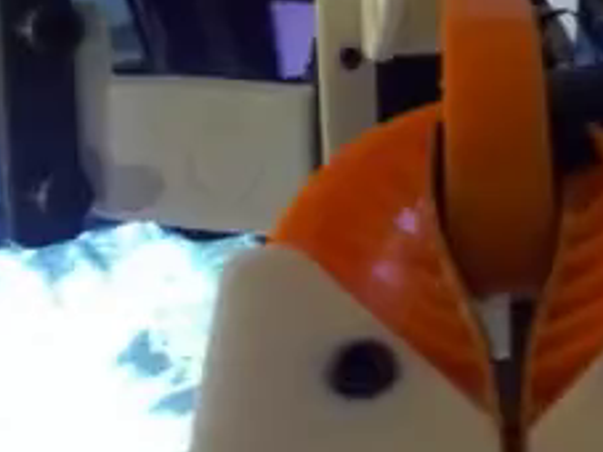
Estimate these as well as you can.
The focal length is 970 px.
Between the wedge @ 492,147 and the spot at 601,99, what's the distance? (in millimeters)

~374 mm

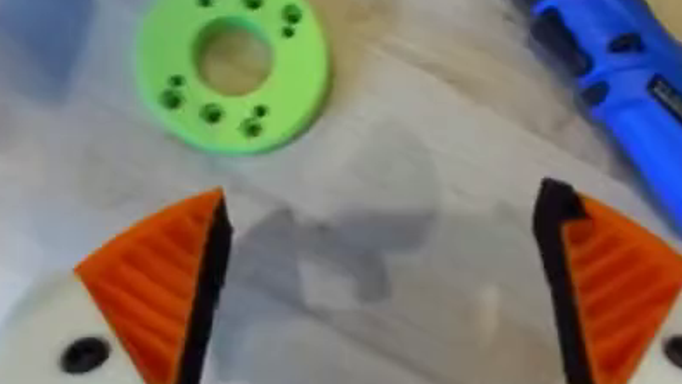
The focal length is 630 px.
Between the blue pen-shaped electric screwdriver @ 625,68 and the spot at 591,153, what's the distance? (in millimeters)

~58 mm

